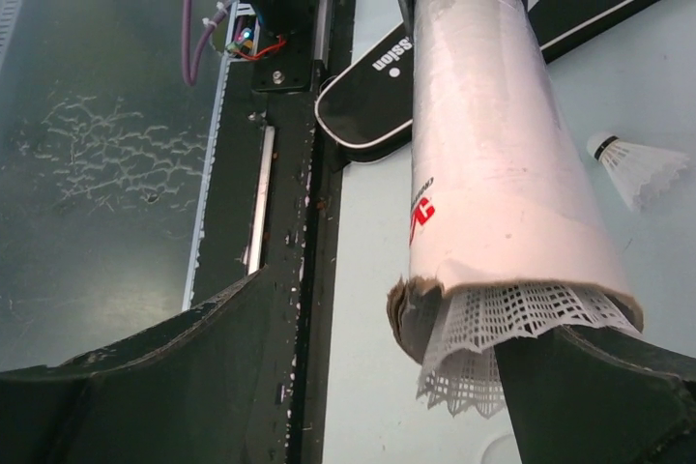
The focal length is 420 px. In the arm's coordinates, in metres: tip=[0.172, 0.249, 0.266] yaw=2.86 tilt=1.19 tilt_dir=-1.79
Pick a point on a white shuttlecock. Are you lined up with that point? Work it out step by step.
White shuttlecock: pixel (643, 166)
Where the gripper would land, going straight down: (420, 328)
Error right in the picture ≈ 0.196 m
Error up in the picture ≈ 0.129 m
Picture right, in the arm's axes = (cos(yaw), sin(yaw)) = (cos(2.86), sin(2.86)) = (-0.961, 0.278)
Picture up, in the arm's axes = (-sin(yaw), cos(yaw)) = (-0.278, -0.961)
Move = error right · picture right + error up · picture up = 0.196 · (-0.961, 0.278) + 0.129 · (-0.278, -0.961) = (-0.224, -0.069) m
Target = tip + move = (0.172, 0.249) + (-0.224, -0.069) = (-0.052, 0.180) m
Distance to move = √((-0.224)² + (-0.069)²) = 0.234 m
Lined up (within 0.02 m)? 0.234 ≥ 0.02, so no
